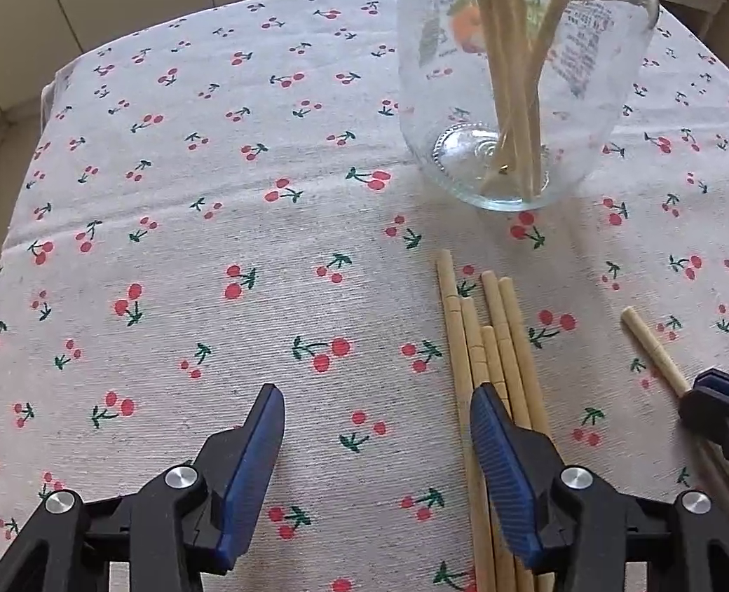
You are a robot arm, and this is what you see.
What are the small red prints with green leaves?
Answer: They are cherries printed on the tablecloth.
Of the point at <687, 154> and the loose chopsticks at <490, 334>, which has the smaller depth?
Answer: Comparing how far the point at <687, 154> and the loose chopsticks at <490, 334> are from the camera, the nearer is the loose chopsticks at <490, 334>.
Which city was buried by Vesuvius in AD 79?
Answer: Pompeii
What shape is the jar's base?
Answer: The jar's base is round.
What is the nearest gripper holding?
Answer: Nothing, its jaws are open.
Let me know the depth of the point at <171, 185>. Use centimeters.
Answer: Seen from the camera, the point at <171, 185> lies at a depth of 17.8 cm.
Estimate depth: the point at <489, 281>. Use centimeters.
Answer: The point at <489, 281> appears at a camera distance of 15.1 cm.
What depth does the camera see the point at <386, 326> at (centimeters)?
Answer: The distance between the camera and the point at <386, 326> comes out to 14.6 cm.
